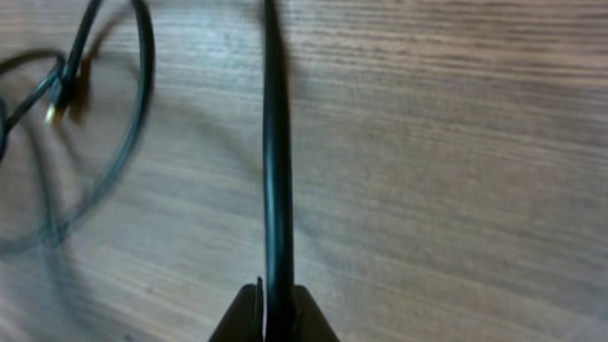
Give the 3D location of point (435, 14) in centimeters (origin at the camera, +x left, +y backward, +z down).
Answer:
(-5.0, -15.7, -5.9)

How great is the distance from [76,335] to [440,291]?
10.61 inches

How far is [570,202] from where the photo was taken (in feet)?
0.514

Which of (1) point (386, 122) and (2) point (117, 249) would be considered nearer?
(1) point (386, 122)

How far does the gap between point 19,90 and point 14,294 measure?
0.176 m

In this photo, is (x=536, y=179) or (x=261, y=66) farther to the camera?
(x=261, y=66)

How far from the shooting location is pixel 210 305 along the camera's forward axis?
24.1 centimetres

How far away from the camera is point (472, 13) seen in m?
0.152

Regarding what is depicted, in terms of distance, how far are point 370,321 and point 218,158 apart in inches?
4.31

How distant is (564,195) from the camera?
6.17 inches

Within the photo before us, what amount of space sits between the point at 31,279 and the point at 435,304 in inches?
11.80

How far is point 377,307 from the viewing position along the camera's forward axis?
0.653 ft

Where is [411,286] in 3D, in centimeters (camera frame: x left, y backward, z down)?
(-4.8, -18.9, 5.1)

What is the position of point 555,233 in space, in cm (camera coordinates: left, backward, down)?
(-9.4, -16.1, 2.3)

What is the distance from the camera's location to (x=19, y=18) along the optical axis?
0.244 meters

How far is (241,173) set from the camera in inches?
8.23

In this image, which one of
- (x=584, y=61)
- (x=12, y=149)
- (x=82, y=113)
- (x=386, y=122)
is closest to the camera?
(x=584, y=61)

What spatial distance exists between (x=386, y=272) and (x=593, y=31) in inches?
4.78

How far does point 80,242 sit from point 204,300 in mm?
103

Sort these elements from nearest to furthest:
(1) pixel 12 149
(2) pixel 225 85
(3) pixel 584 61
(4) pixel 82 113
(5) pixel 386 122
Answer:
(3) pixel 584 61 → (5) pixel 386 122 → (2) pixel 225 85 → (4) pixel 82 113 → (1) pixel 12 149

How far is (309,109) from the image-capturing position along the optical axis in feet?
0.610

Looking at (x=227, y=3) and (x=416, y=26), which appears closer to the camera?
(x=416, y=26)

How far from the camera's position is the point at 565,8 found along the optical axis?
14.1 centimetres
